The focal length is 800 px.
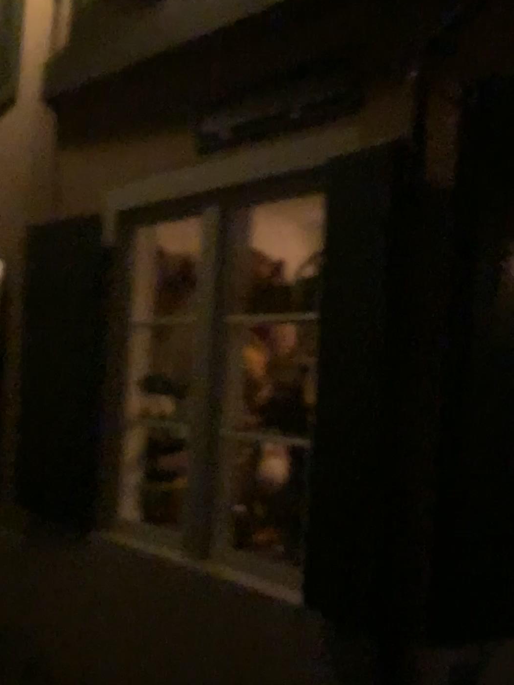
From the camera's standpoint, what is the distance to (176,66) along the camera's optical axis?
355 cm

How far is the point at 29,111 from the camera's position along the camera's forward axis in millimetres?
4846

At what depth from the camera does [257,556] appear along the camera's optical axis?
10.3 ft

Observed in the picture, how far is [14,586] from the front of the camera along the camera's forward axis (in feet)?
14.5

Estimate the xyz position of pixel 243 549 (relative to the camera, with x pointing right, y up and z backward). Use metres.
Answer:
(-0.06, -0.87, -3.34)

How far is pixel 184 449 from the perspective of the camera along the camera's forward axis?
11.5 feet

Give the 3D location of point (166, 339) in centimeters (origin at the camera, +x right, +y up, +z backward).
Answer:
(-48, 2, -420)

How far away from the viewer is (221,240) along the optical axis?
3.38 meters

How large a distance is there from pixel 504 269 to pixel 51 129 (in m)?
2.98

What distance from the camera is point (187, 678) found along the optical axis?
319 cm

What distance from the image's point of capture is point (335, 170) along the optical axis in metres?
2.79

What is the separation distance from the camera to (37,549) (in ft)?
14.0

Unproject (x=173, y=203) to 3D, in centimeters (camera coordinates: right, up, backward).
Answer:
(-37, 62, -358)

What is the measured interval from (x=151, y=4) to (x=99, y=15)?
58cm
